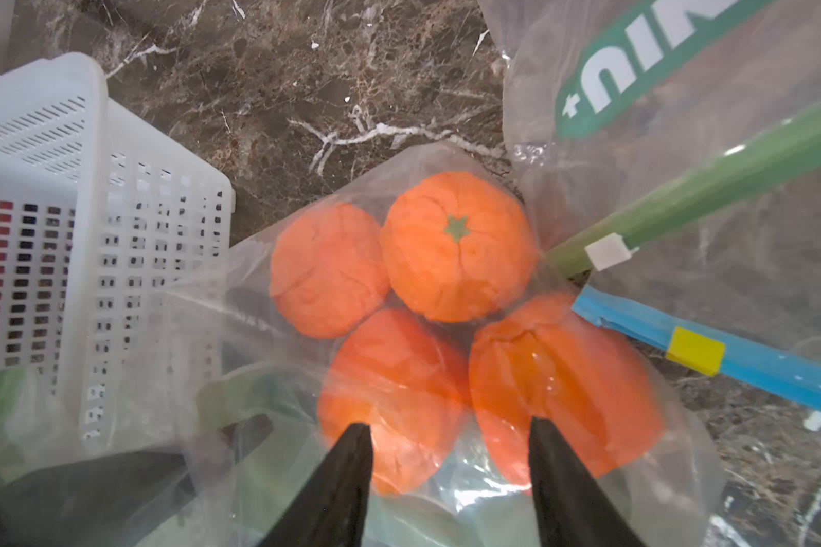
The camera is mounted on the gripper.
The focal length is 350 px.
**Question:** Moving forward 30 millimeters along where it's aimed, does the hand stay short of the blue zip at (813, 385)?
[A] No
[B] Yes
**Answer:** A

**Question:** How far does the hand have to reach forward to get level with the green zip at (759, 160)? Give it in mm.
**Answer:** 22 millimeters

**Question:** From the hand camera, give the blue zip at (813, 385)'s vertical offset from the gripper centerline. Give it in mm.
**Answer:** up by 6 millimeters

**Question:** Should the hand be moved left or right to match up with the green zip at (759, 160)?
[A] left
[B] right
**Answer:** B

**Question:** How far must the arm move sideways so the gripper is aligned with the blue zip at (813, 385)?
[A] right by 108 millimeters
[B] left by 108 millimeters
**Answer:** A

